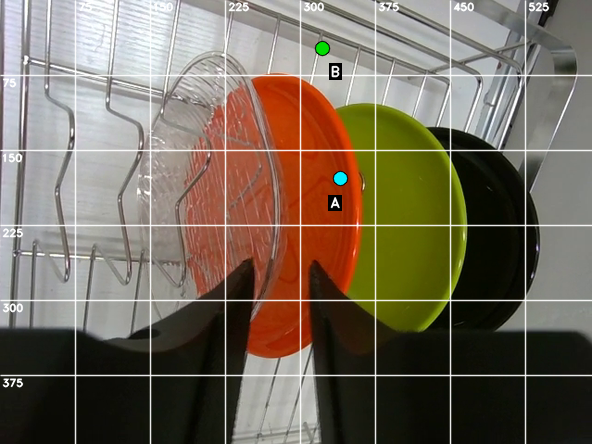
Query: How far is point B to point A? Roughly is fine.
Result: Best guess: 15 centimetres.
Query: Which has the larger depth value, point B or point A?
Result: Looks like point B.
